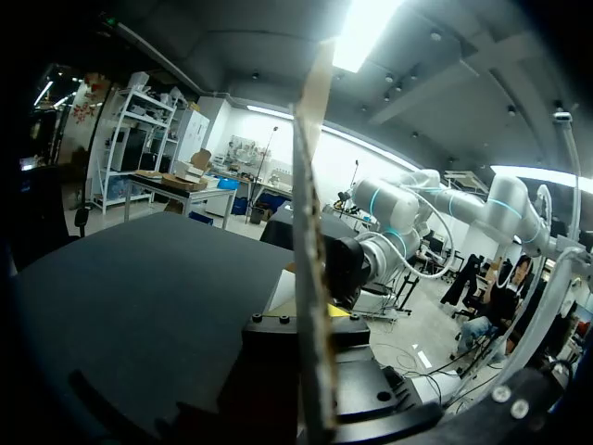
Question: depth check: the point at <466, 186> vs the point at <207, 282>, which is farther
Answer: The point at <466, 186> is the more distant one.

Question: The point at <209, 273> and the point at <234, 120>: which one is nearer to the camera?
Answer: The point at <209, 273> is in front.

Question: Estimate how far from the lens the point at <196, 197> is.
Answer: The depth is 4.2 ft.

